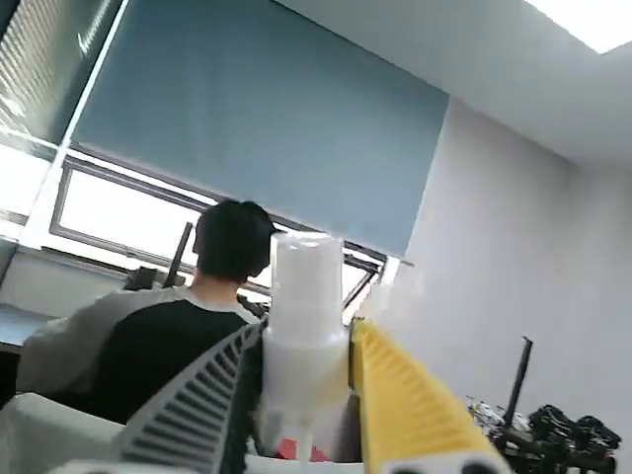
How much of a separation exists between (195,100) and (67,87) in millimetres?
497

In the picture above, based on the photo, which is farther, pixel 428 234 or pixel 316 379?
pixel 428 234

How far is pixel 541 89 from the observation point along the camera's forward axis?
7.275 feet

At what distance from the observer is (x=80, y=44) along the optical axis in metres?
1.730

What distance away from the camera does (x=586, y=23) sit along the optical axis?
5.074 feet

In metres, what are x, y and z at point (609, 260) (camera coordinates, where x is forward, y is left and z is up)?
(2.549, -1.663, -0.127)

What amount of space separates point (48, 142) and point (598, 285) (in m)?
2.853

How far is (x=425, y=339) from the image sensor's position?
7.826 ft

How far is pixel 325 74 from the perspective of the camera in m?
2.196

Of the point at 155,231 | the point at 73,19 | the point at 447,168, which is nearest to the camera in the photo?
the point at 73,19

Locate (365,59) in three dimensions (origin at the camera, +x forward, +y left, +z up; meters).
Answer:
(2.270, -0.244, 0.904)

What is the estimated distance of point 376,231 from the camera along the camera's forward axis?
2.276m

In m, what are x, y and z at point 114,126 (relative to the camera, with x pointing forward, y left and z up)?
(1.901, 0.864, 0.471)

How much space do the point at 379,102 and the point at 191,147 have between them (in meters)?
0.976

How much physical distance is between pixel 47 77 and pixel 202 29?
2.314 ft

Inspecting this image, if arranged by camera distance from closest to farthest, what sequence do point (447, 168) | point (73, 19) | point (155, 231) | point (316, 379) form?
point (316, 379)
point (73, 19)
point (155, 231)
point (447, 168)

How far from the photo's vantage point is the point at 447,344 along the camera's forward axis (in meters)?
2.423

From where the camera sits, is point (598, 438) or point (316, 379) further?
point (598, 438)

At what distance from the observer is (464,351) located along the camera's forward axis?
2.451 meters

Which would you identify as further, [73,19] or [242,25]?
[242,25]

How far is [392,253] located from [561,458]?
1.115 m

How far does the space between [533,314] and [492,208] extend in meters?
0.666

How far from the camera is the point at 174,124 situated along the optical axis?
1.972 metres
